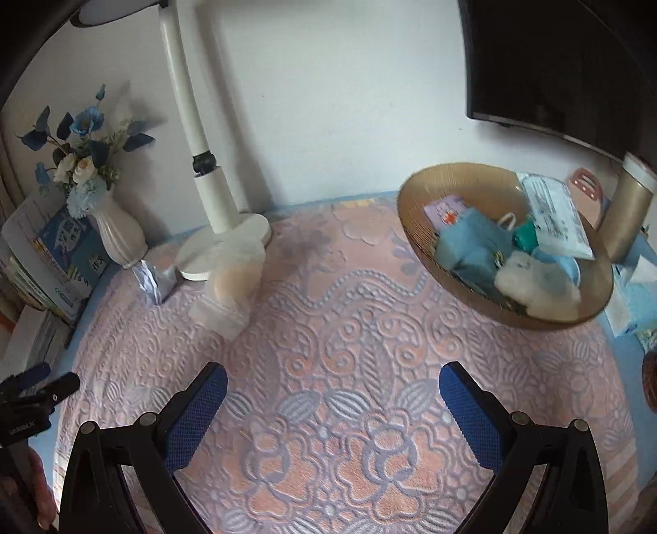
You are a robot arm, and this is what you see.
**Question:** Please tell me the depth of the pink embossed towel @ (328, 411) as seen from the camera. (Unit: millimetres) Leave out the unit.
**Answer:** 190

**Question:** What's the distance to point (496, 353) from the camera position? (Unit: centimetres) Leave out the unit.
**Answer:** 19.1

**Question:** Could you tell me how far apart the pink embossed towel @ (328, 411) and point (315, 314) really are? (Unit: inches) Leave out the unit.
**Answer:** 3.9

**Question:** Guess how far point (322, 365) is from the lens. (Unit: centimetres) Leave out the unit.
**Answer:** 21.8

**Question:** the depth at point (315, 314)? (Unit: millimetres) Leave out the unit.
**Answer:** 255

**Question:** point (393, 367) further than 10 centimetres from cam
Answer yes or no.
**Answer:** yes

